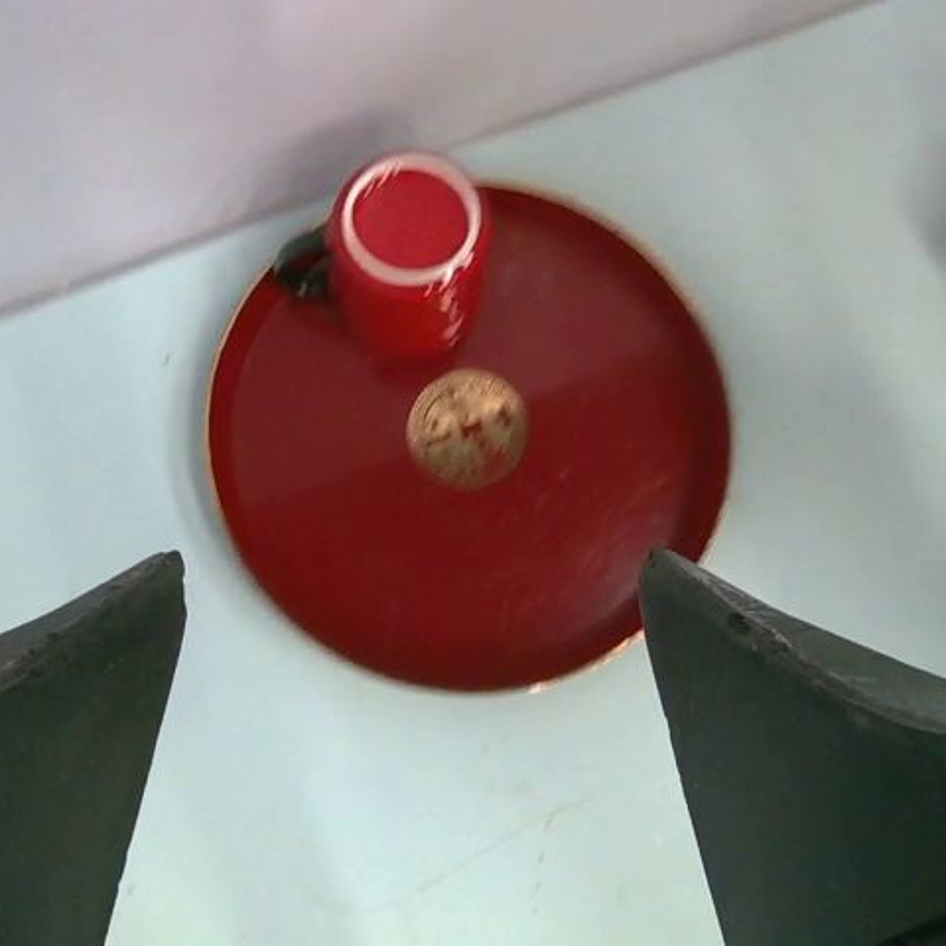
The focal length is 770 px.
<question>If pixel rows were numbered from the bottom of the photo upward, which of the red mug or the gold emblem would sit on a lower-numbered row?</question>
<answer>The gold emblem</answer>
<question>With image rows numbered from the top starting at zero, is the row number of the red mug smaller than that of the gold emblem?</question>
<answer>Yes</answer>
